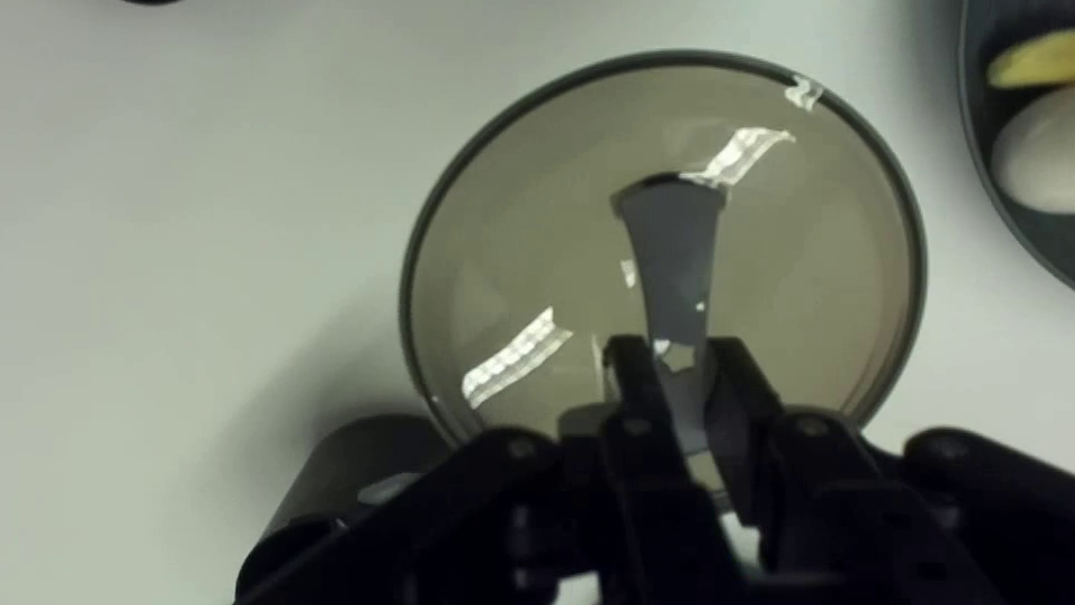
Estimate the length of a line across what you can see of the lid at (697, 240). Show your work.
Physical size: about 11.1 cm
Edges: (409, 252), (919, 232)
Size in the image = sqrt((919 - 409)^2 + (252 - 232)^2) = 510 px
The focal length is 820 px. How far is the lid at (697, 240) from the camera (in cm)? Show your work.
Distance = focal length * physical size / size in the image = 820 * 11.1 / 510 = 17.8 cm
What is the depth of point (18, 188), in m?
0.371
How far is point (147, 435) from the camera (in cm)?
42.1
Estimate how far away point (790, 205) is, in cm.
17.5
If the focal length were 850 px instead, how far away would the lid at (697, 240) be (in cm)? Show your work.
Distance = focal length * physical size / size in the image = 850 * 11.1 / 510 = 18.5 cm
